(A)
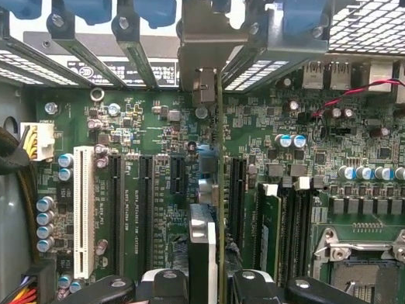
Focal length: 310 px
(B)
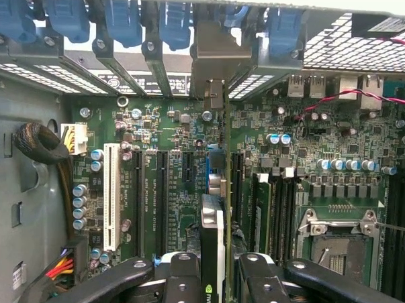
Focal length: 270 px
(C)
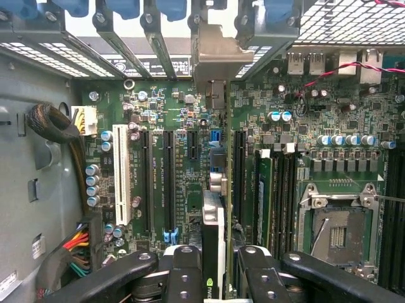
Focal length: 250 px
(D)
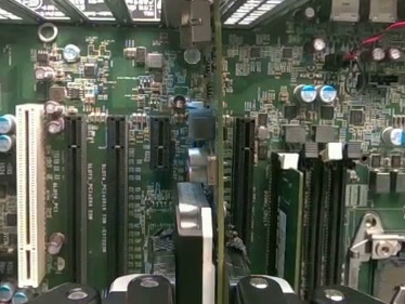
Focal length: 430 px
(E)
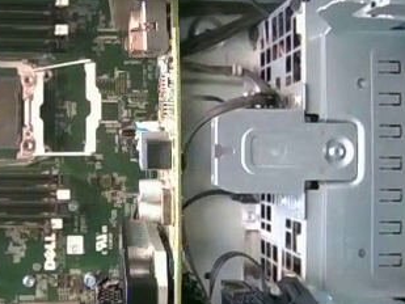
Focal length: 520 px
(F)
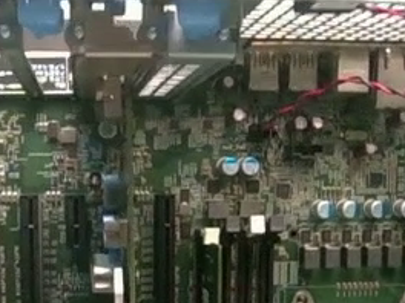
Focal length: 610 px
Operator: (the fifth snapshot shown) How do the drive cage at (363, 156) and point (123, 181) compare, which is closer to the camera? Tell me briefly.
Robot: The drive cage at (363, 156).
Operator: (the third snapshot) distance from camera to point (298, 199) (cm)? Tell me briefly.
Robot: Close to 22.9 cm.
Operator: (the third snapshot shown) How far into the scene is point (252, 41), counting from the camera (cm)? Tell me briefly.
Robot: 11.5 cm.
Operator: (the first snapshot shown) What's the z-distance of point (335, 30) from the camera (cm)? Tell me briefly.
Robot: Looks like 13.9 cm.
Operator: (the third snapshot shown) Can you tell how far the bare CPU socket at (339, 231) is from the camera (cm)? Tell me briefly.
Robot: Roughly 23.2 cm.
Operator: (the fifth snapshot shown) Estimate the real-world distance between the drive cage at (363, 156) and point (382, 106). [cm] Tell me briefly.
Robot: About 3.2 cm.
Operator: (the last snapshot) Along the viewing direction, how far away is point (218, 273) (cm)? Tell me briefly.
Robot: Roughly 25.5 cm.
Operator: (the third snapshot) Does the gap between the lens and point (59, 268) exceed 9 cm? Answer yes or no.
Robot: Yes.
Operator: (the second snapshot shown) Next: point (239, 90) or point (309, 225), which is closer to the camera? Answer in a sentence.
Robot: That would be point (239, 90).
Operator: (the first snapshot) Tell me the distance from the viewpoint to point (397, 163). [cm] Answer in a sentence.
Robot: Point (397, 163) sits about 22.0 cm away.
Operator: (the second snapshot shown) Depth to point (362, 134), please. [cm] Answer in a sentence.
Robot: I'd say 23.1 cm.
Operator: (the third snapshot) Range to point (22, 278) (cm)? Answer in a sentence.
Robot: I'd say 15.2 cm.
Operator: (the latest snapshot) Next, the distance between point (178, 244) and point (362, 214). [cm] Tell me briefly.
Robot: About 9.1 cm apart.
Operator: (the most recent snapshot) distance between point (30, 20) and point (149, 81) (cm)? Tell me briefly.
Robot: Around 7.4 cm, point to point.
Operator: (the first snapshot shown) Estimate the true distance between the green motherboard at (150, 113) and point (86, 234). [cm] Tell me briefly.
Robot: Straight line: 9.0 cm.
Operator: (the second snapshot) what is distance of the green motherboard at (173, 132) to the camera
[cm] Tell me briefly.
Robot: Maybe 22.1 cm.
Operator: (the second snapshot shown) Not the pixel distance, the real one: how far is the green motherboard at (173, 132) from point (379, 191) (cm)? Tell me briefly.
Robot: 19.0 cm
